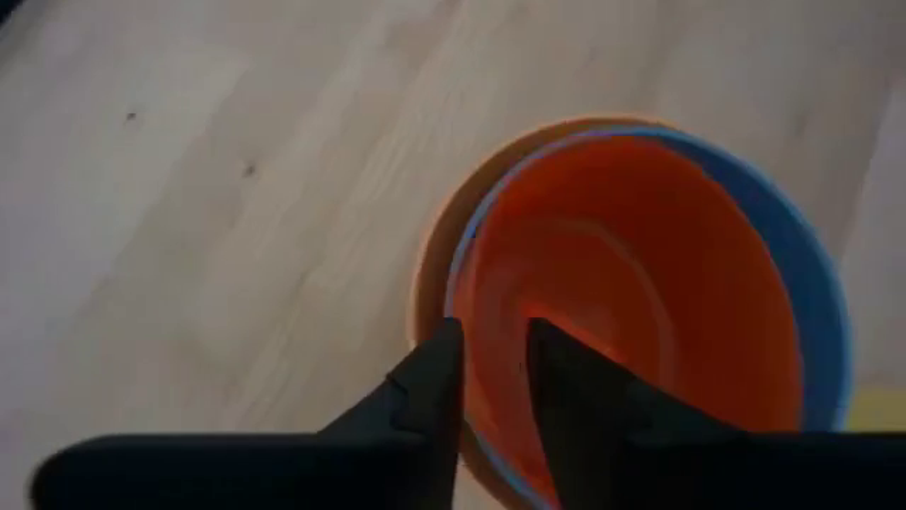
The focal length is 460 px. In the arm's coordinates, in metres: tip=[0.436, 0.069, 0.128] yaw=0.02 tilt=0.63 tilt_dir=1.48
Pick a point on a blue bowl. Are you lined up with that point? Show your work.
Blue bowl: at (813, 269)
Going straight down, the gripper lands at: (458, 365)
Error right in the image ≈ 0.135 m
Error up in the image ≈ 0.033 m
Image right, in the arm's axes = (cos(yaw), sin(yaw)) = (cos(0.02), sin(0.02)) = (1.000, 0.020)
Image up, in the arm's axes = (-sin(yaw), cos(yaw)) = (-0.020, 1.000)
Move = error right · image right + error up · image up = 0.135 · (1.000, 0.020) + 0.033 · (-0.020, 1.000) = (0.134, 0.036) m
Goal = tip + move = (0.436, 0.069) + (0.134, 0.036) = (0.570, 0.105) m
Distance to move = √(0.134² + 0.036²) = 0.139 m
Lined up (within 0.02 m)? 0.139 ≥ 0.02, so no
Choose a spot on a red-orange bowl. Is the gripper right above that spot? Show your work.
Red-orange bowl: at (622, 269)
Going straight down, the gripper lands at: (458, 365)
Error right in the image ≈ 0.077 m
Error up in the image ≈ 0.043 m
Image right, in the arm's axes = (cos(yaw), sin(yaw)) = (cos(0.02), sin(0.02)) = (1.000, 0.020)
Image up, in the arm's axes = (-sin(yaw), cos(yaw)) = (-0.020, 1.000)
Move = error right · image right + error up · image up = 0.077 · (1.000, 0.020) + 0.043 · (-0.020, 1.000) = (0.076, 0.045) m
Goal = tip + move = (0.436, 0.069) + (0.076, 0.045) = (0.512, 0.114) m
Distance to move = √(0.076² + 0.045²) = 0.088 m
Lined up (within 0.02 m)? 0.088 ≥ 0.02, so no
